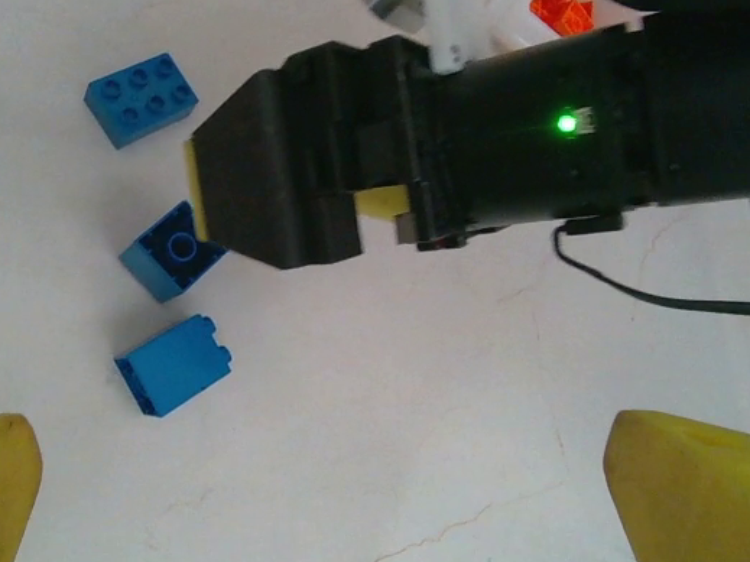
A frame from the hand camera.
Input: Which way should the gripper move sideways to back away from the blue brick at (181, 361), left or right, from the camera's view?
Output: Right.
Input: If the robot must leave behind whichever item appears nearer the top of the photo, which of the blue lego at (148, 94) or the blue brick at (181, 361) does it take?
Output: The blue brick.
Input: If the image gets a direction arrow showing which way the blue lego at (148, 94) must move to reach the gripper, does it point left or right?
Output: Right.
